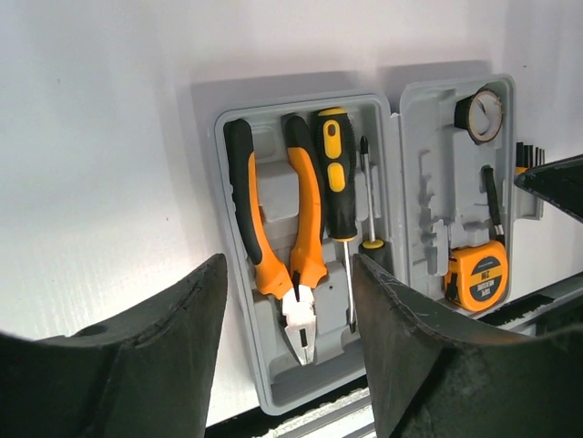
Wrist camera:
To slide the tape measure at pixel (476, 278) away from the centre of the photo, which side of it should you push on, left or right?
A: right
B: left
B
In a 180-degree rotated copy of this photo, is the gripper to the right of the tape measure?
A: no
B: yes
B
